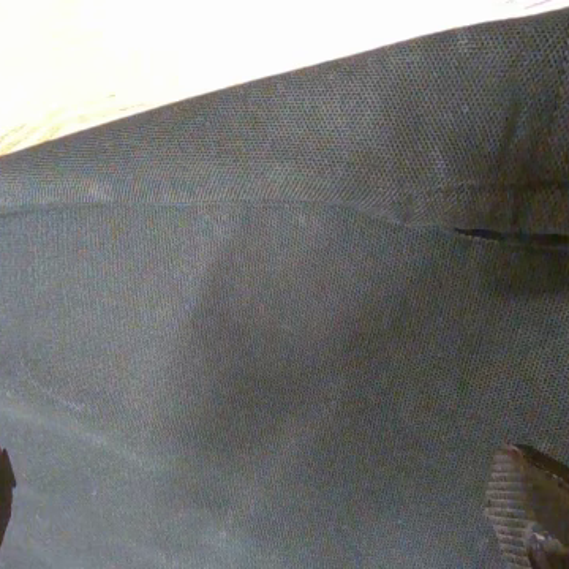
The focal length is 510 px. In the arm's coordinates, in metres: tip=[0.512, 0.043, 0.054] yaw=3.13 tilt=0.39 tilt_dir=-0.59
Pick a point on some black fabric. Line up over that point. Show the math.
Black fabric: at (378, 266)
Going straight down, the gripper lands at: (317, 360)
Error right in the picture ≈ 0.017 m
Error up in the picture ≈ 0.029 m
Picture right, in the arm's axes = (cos(yaw), sin(yaw)) = (cos(3.13), sin(3.13)) = (-1.000, 0.012)
Picture up, in the arm's axes = (-sin(yaw), cos(yaw)) = (-0.012, -1.000)
Move = error right * picture right + error up * picture up = 0.017 * (-1.000, 0.012) + 0.029 * (-0.012, -1.000) = (-0.017, -0.029) m
New position = tip + move = (0.512, 0.043) + (-0.017, -0.029) = (0.495, 0.014) m
Distance to move = sqrt((-0.017)^2 + (-0.029)^2) = 0.034 m
Lined up before moving (within 0.02 m)? 0.034 >= 0.02, so no
